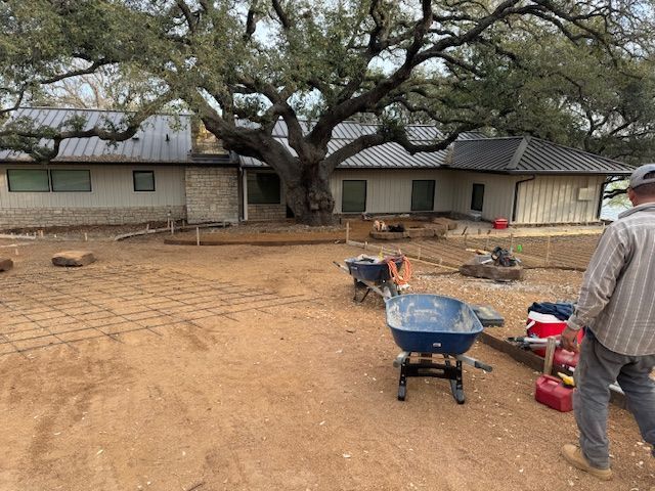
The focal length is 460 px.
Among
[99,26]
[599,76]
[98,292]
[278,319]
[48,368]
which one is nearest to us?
[48,368]

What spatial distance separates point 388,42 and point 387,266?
9.83 m

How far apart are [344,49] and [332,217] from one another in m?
6.30

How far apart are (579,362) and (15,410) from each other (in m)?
4.68

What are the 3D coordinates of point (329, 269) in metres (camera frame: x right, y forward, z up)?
(0.03, 10.05, -0.52)

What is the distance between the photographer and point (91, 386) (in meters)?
4.61

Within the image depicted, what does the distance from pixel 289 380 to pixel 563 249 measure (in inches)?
466

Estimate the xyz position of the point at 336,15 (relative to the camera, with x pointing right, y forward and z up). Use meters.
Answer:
(0.23, 12.35, 6.13)

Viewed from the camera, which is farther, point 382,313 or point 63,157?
point 63,157

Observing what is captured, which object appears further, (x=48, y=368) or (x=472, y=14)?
(x=472, y=14)

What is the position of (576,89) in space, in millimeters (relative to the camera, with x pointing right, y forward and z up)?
(8471, 15727, 5305)

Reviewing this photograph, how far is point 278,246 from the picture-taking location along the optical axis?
44.3 ft

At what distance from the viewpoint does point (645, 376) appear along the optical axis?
3029 millimetres

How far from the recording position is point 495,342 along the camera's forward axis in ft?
18.3

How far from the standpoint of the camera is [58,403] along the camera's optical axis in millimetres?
4266

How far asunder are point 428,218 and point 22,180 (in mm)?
15738

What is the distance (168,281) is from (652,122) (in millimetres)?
21793

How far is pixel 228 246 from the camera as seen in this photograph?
13531 mm

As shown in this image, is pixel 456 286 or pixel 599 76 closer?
pixel 456 286

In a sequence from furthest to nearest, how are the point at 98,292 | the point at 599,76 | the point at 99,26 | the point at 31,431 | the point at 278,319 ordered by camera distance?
1. the point at 599,76
2. the point at 99,26
3. the point at 98,292
4. the point at 278,319
5. the point at 31,431

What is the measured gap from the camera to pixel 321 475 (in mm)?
3264

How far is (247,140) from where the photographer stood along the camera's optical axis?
48.9 ft

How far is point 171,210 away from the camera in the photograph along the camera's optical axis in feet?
60.4
